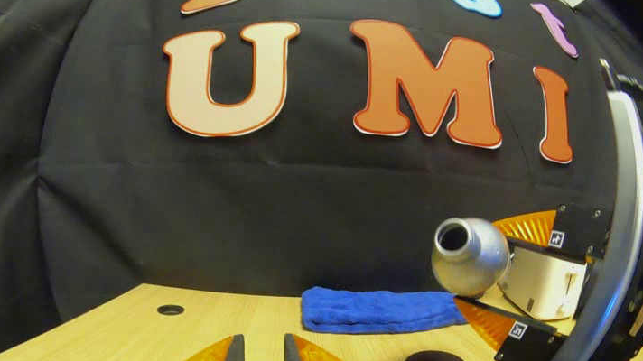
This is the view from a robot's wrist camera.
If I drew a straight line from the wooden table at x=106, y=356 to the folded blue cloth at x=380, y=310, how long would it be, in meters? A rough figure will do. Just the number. 0.48
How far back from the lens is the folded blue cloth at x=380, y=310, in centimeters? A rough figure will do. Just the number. 49
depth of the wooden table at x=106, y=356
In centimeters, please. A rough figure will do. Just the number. 25
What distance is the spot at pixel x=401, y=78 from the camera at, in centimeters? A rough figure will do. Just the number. 60
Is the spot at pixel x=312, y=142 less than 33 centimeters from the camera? No.
